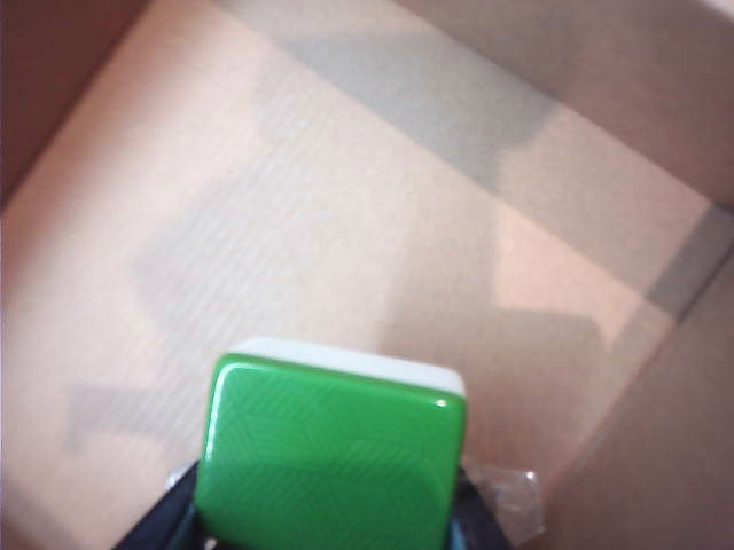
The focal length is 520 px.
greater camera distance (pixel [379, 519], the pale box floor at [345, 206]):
The pale box floor at [345, 206]
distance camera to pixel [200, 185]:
0.156 meters
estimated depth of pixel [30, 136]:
0.160 meters
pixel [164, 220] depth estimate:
0.157 meters
